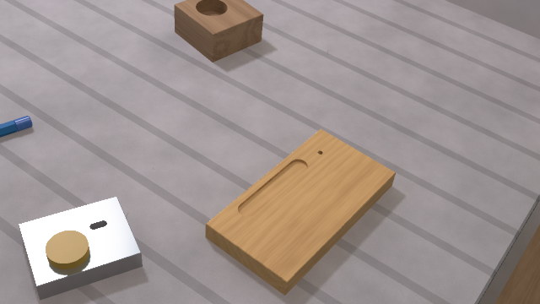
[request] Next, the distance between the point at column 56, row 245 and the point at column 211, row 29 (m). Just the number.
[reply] 0.281
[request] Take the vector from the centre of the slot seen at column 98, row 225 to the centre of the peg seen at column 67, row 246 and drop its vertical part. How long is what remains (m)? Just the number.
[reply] 0.031
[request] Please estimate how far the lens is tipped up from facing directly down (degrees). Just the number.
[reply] 46
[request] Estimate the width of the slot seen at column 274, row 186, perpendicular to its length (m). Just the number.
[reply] 0.015
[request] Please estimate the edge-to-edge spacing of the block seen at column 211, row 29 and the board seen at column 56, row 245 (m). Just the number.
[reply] 0.212
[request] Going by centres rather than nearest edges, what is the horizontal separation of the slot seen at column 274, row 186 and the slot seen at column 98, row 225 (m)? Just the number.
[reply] 0.140
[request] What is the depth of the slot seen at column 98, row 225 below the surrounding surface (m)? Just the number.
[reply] 0.005
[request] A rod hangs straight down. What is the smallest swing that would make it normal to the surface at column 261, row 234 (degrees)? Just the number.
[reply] 0
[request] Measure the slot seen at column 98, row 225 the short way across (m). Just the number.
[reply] 0.006
